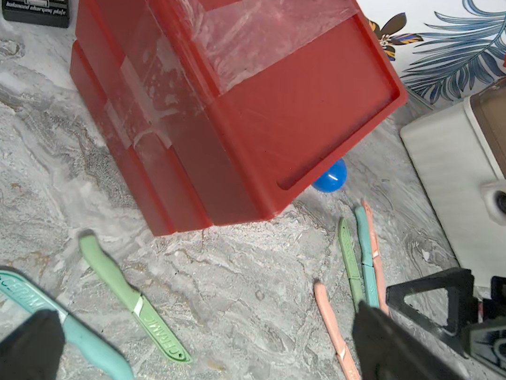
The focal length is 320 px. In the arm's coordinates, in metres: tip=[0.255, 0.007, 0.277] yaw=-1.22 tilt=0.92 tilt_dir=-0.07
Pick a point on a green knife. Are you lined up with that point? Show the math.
Green knife: pixel (100, 261)
Spot straight below the gripper: (87, 288)
Gap right in the picture ≈ 0.008 m
Gap up in the picture ≈ 0.025 m
Picture right, in the arm's axes = (cos(yaw), sin(yaw)) = (cos(-1.22), sin(-1.22)) = (0.344, -0.939)
Picture up, in the arm's axes = (-sin(yaw), cos(yaw)) = (0.939, 0.344)
Move = gap right × picture right + gap up × picture up = 0.008 × (0.344, -0.939) + 0.025 × (0.939, 0.344) = (0.026, 0.001) m
New position = tip + move = (0.255, 0.007) + (0.026, 0.001) = (0.281, 0.008) m
Distance to move = √(0.026² + 0.001²) = 0.026 m
Lined up (within 0.02 m)? 0.026 ≥ 0.02, so no
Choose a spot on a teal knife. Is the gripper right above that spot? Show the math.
Teal knife: pixel (6, 280)
Spot straight below the gripper: (87, 288)
Gap right in the picture ≈ -0.070 m
Gap up in the picture ≈ 0.009 m
Picture right, in the arm's axes = (cos(yaw), sin(yaw)) = (cos(-1.22), sin(-1.22)) = (0.344, -0.939)
Picture up, in the arm's axes = (-sin(yaw), cos(yaw)) = (0.939, 0.344)
Move = gap right × picture right + gap up × picture up = -0.070 × (0.344, -0.939) + 0.009 × (0.939, 0.344) = (-0.016, 0.069) m
New position = tip + move = (0.255, 0.007) + (-0.016, 0.069) = (0.239, 0.076) m
Distance to move = √((-0.016)² + 0.069²) = 0.071 m
Lined up (within 0.02 m)? 0.071 ≥ 0.02, so no
